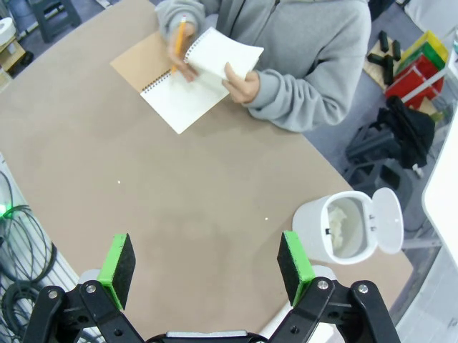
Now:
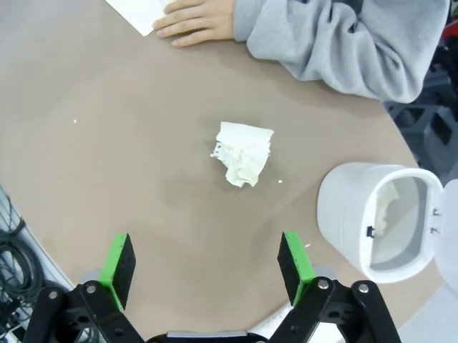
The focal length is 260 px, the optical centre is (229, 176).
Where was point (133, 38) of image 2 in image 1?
[161, 126]
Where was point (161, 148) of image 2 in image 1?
[186, 202]
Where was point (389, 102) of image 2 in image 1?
[344, 166]
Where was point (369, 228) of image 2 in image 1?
[327, 229]
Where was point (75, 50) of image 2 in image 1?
[116, 130]
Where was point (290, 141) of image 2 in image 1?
[270, 192]
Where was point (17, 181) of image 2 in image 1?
[61, 227]
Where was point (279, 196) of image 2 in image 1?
[267, 229]
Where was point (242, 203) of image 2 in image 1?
[243, 235]
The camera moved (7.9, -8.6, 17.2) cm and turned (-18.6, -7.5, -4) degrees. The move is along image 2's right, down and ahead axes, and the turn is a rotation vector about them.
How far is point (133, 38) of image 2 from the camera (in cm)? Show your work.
Match in image 1: (161, 126)
Lens distortion: too large to triangulate
Depth ~ 33.7 cm
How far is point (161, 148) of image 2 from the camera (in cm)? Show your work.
Match in image 1: (186, 202)
Lens distortion: small
Without the rotation = (186, 202) rotated by (18.6, 7.5, 4) degrees = (221, 115)
Shift in x = 221 - 161 = 60 px
Pixels from centre = 221 - 229 = -8 px
Depth = (focal length * move right - pixels from centre * move ahead) / shift = (260 * 7.9 - (-8) * 17.2) / 60 = (2054 - (-137.6)) / 60 = 2191.6 / 60 = 36.5 cm
